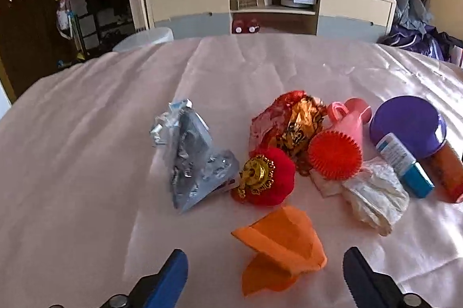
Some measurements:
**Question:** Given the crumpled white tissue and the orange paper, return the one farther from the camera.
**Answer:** the crumpled white tissue

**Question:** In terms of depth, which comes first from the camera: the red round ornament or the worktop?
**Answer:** The red round ornament is in front.

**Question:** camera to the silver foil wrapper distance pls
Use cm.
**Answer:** Somewhere near 13.2 centimetres.

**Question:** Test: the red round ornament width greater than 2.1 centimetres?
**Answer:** yes

